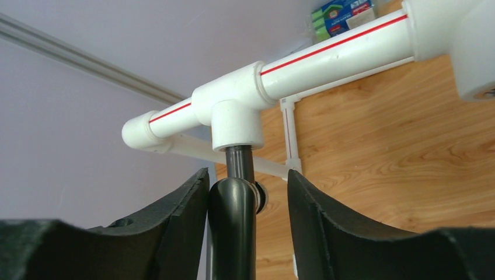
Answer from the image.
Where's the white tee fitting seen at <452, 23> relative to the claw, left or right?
right

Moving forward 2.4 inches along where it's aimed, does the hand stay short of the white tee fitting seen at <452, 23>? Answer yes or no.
no

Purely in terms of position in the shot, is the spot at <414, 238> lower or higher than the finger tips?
lower

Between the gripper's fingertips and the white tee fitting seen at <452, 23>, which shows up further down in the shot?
the gripper's fingertips

